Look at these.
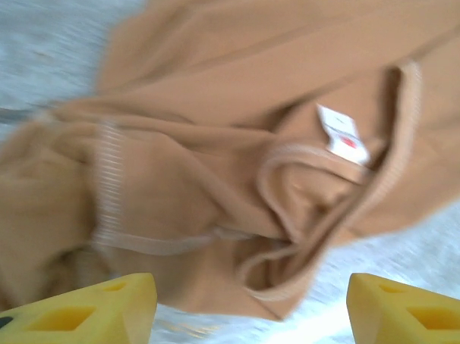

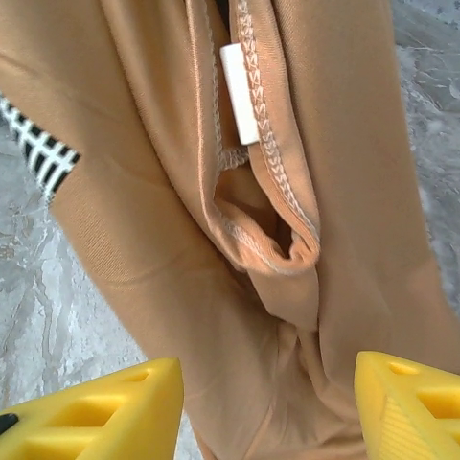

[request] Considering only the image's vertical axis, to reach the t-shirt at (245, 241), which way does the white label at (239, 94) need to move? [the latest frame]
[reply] down
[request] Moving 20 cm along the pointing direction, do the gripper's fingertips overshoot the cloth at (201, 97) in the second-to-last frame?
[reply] yes
